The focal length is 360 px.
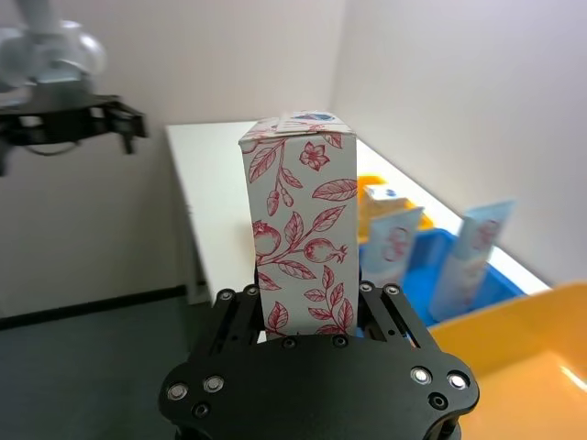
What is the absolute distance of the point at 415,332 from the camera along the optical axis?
133 mm

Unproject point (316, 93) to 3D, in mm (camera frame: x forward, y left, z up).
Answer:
(1037, -63, 361)

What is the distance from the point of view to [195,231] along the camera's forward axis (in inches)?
24.23

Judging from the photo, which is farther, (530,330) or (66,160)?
(66,160)

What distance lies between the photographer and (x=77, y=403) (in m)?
0.98

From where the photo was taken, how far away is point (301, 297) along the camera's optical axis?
133mm

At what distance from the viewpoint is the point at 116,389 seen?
3.327 ft

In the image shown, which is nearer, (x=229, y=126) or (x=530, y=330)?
(x=530, y=330)

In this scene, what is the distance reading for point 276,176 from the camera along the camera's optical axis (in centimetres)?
11.5

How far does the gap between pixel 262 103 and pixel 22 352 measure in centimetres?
105.4

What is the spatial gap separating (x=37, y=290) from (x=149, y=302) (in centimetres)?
33.4

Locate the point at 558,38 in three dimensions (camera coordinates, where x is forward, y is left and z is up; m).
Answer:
(0.460, -0.339, 0.231)

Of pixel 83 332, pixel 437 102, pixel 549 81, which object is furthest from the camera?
pixel 83 332

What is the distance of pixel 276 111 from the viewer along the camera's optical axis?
1.03 metres

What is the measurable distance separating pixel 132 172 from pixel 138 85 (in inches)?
9.40

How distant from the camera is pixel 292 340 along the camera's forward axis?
12.3 centimetres

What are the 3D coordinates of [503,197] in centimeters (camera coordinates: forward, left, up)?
(58.1, -33.8, 3.4)

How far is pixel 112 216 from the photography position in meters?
1.04

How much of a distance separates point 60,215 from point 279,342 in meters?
1.08

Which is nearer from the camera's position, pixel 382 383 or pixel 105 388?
pixel 382 383

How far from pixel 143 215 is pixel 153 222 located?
0.122ft

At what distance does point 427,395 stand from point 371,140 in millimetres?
860

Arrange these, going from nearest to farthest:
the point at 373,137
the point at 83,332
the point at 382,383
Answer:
1. the point at 382,383
2. the point at 373,137
3. the point at 83,332
